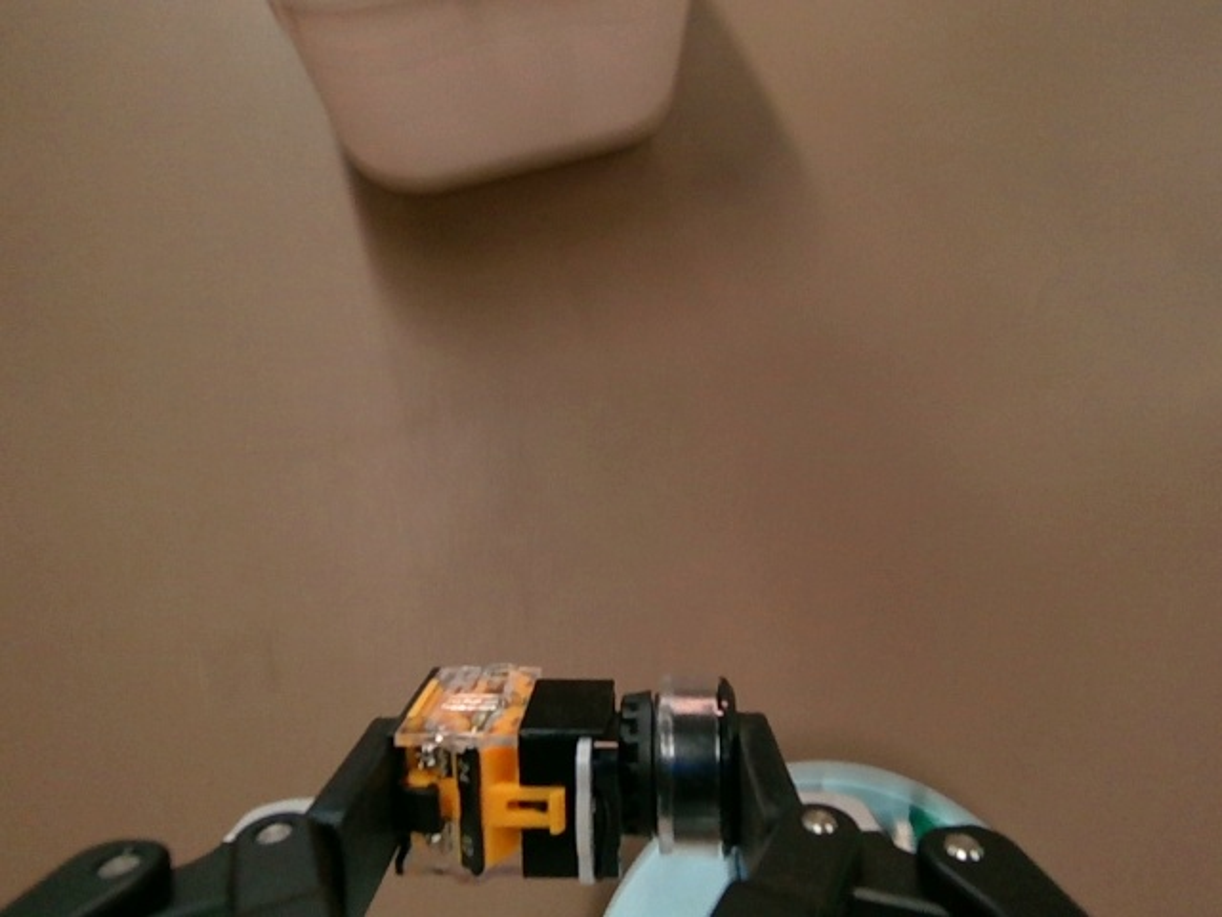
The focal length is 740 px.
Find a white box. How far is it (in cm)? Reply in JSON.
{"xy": [447, 94], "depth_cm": 35.0}
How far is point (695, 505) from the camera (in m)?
0.347
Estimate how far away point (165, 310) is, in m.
0.391
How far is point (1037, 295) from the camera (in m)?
0.394
